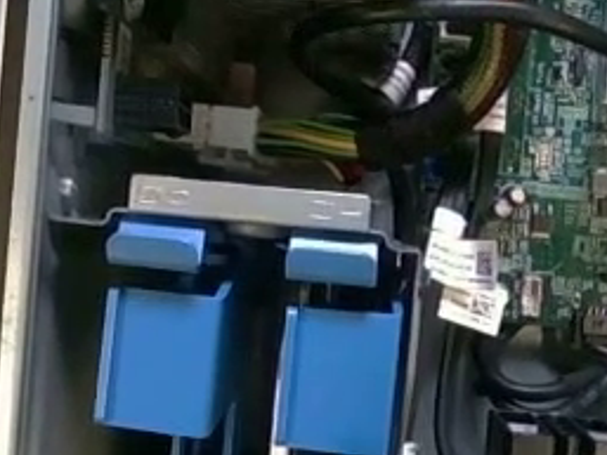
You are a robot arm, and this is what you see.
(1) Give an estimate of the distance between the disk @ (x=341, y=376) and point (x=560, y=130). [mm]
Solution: 162 millimetres
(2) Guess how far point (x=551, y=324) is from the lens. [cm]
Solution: 29.9 centimetres
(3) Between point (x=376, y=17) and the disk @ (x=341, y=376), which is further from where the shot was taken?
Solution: Point (x=376, y=17)
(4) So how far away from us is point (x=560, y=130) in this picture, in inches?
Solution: 11.7 inches
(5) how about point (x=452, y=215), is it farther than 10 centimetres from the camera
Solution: Yes
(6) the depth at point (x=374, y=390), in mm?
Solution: 167 millimetres
